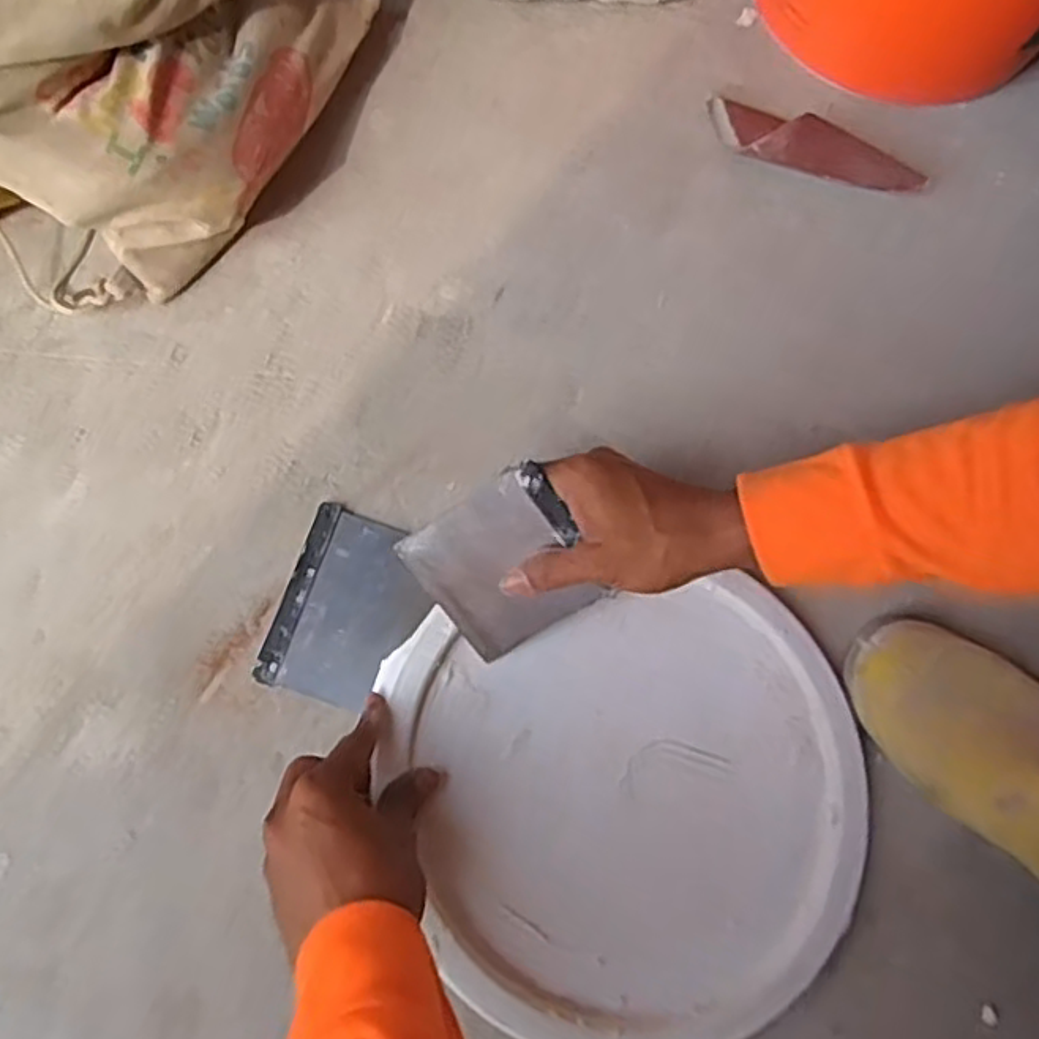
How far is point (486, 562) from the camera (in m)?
0.536
